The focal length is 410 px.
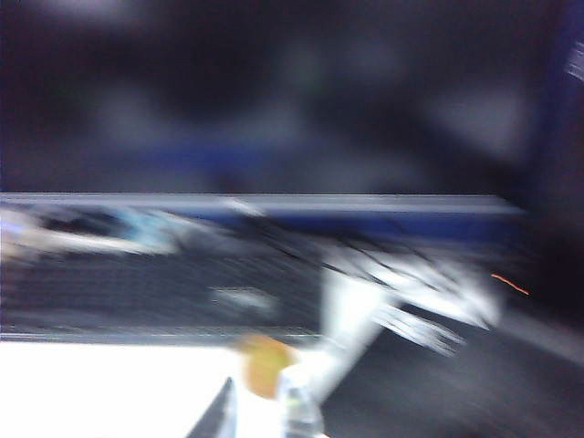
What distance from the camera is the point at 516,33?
39.1 centimetres

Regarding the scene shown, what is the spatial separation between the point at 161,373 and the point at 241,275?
143mm

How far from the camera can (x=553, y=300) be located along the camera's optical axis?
1.556 feet

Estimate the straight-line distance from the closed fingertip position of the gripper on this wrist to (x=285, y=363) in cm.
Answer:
33.1

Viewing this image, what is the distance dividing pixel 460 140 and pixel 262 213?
0.234 m

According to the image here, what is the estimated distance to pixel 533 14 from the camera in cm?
38.3

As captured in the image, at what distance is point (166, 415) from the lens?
1.370ft

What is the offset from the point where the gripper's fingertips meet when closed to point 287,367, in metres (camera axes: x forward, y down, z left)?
(0.312, 0.110, 0.000)

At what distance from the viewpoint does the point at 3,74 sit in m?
0.433

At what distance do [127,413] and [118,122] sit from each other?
0.993ft

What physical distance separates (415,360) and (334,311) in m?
0.116

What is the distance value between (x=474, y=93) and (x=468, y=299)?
26.9 cm

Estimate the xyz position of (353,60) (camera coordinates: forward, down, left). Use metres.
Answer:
(0.408, -0.154, -0.055)

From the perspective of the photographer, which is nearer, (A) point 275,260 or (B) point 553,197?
(B) point 553,197

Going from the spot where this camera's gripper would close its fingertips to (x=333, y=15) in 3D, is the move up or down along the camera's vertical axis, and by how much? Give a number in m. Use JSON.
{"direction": "up", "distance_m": 0.227}

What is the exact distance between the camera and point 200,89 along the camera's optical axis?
429mm

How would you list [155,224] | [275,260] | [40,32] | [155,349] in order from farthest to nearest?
[155,224], [275,260], [155,349], [40,32]

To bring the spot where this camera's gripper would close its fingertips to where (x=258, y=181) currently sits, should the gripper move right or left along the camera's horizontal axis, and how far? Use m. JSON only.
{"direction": "left", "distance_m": 0.036}

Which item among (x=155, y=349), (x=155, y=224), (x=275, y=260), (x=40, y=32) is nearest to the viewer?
(x=40, y=32)

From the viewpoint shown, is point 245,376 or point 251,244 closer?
point 245,376

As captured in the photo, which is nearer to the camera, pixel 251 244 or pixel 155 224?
pixel 251 244

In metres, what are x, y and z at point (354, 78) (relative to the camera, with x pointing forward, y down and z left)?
(0.417, -0.140, -0.057)

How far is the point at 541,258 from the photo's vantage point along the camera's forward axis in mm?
457

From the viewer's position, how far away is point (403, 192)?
1.570 feet

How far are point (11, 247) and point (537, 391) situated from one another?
0.684 metres

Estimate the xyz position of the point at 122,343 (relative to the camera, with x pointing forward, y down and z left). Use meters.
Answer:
(0.497, 0.150, 0.208)

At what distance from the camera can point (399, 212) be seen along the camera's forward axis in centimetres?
48.1
